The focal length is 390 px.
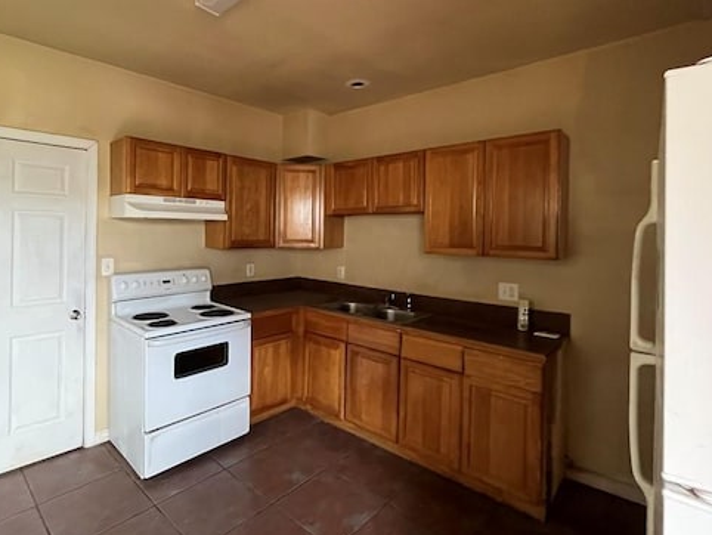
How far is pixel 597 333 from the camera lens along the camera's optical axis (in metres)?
2.58

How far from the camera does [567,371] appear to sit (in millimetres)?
2674

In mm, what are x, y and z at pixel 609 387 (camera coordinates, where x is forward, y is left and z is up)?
(2570, -1476, -695)

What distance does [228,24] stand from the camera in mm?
2015

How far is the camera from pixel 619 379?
2.54 meters

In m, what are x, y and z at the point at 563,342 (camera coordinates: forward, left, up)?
(2.59, -1.24, -0.44)

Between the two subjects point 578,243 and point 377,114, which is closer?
point 578,243

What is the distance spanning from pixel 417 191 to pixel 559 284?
111cm

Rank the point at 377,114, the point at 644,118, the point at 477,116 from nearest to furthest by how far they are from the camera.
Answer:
1. the point at 644,118
2. the point at 477,116
3. the point at 377,114

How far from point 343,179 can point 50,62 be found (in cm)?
226

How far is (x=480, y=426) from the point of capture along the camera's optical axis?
2.44 m

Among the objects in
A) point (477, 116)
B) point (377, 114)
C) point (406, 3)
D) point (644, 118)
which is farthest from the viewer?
point (377, 114)

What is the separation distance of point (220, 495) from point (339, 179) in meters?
2.45

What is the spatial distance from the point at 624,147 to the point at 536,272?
89cm

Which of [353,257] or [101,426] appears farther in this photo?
[353,257]

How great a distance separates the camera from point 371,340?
2.86m

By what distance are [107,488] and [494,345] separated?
2397mm

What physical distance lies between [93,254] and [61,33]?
140 cm

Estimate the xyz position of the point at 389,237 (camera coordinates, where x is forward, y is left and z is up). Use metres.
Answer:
(3.42, -0.26, 0.28)

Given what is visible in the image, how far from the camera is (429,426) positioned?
2.64 m

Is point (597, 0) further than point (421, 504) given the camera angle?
No

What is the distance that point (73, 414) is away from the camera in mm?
2549

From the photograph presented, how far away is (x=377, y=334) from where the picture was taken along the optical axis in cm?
282
